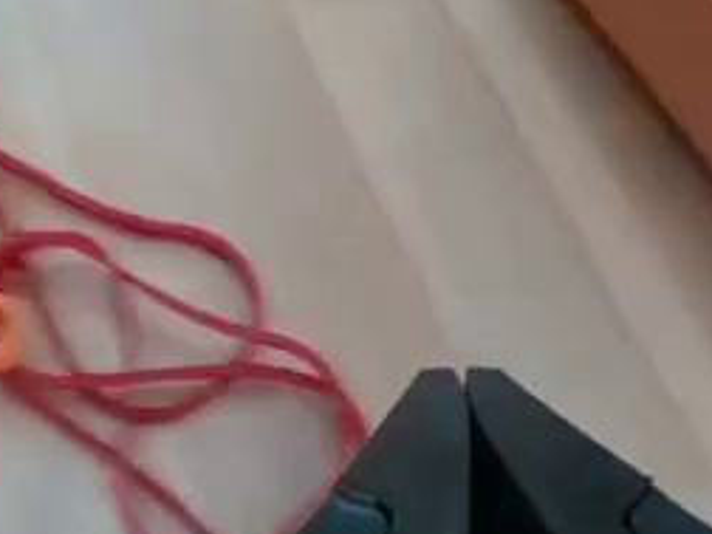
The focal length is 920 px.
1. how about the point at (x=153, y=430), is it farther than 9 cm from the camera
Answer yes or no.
Yes.
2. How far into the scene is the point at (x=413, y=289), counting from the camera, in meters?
~0.162 m.
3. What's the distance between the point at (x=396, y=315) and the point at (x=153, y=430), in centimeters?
~4.5 cm.
